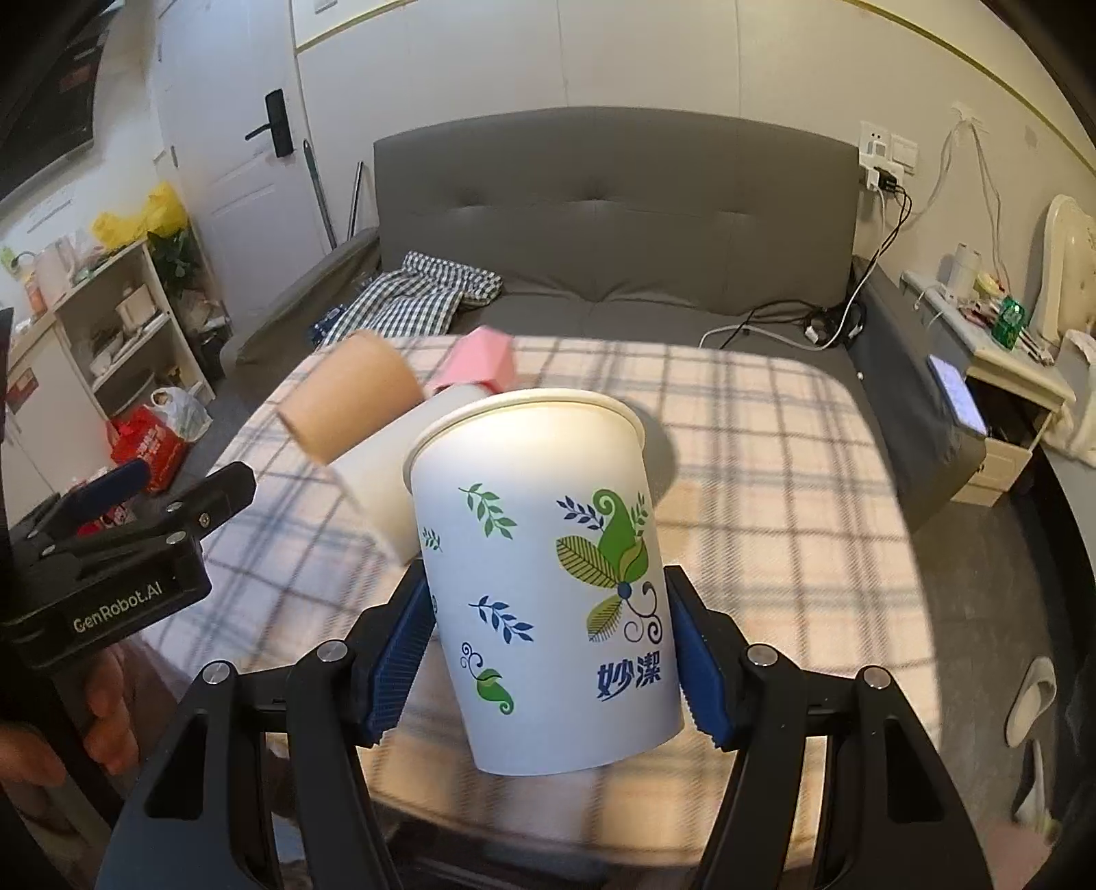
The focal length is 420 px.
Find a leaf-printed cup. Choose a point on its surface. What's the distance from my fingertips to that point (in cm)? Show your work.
Where the fingertips would meet: pixel (551, 576), depth ≈ 12.9 cm
Leaf-printed cup: pixel (534, 514), depth ≈ 8.6 cm
Forward = object depth − fingertip depth = 8.6 − 12.9 = -4.3 cm
Right of the fingertips ≈ -0.4 cm
Down from the fingertips ≈ -2.5 cm
Total distance = √(forward² + right² + down²) = √((-4.3)² + (-0.4)² + (-2.5)²) = 5.0 cm
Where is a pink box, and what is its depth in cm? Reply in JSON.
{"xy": [481, 357], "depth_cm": 28.5}
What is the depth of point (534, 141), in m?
0.713
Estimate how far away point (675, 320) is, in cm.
80.8
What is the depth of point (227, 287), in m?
1.361
